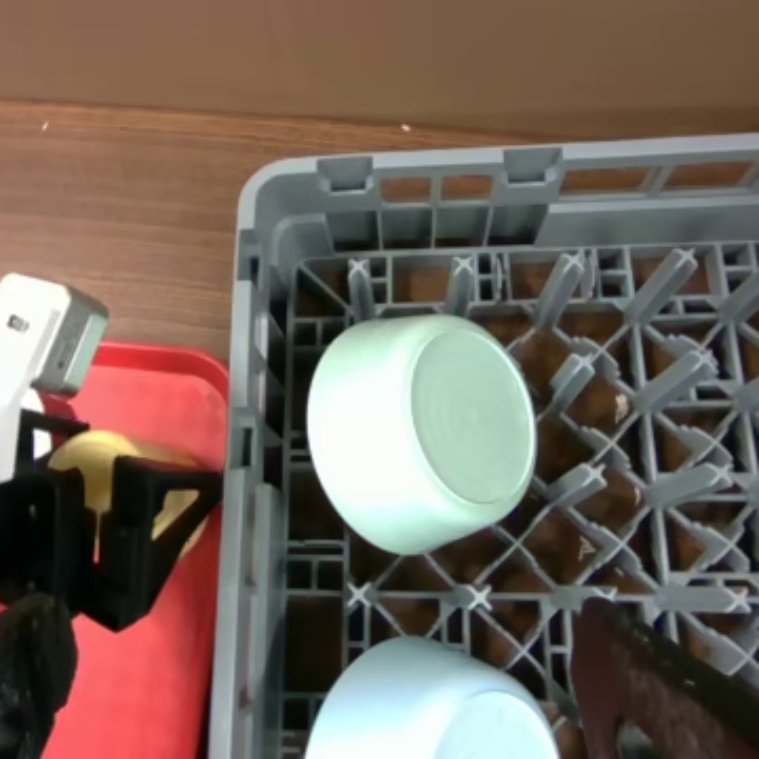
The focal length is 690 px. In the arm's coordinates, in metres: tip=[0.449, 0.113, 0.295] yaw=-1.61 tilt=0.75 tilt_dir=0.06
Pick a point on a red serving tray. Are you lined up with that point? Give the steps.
Red serving tray: pixel (150, 397)
Spot straight below the gripper: (367, 611)
Gap right in the image ≈ -0.135 m
Gap up in the image ≈ 0.128 m
Image right, in the arm's axes = (cos(yaw), sin(yaw)) = (cos(-1.61), sin(-1.61)) = (-0.039, -0.999)
Image up, in the arm's axes = (-sin(yaw), cos(yaw)) = (0.999, -0.039)
Move = gap right * image right + gap up * image up = -0.135 * (-0.039, -0.999) + 0.128 * (0.999, -0.039) = (0.133, 0.130) m
New position = tip + move = (0.449, 0.113) + (0.133, 0.130) = (0.582, 0.243) m
Length of the move = sqrt(0.133^2 + 0.130^2) = 0.186 m
Lined up (within 0.02 m)? 0.186 >= 0.02, so no
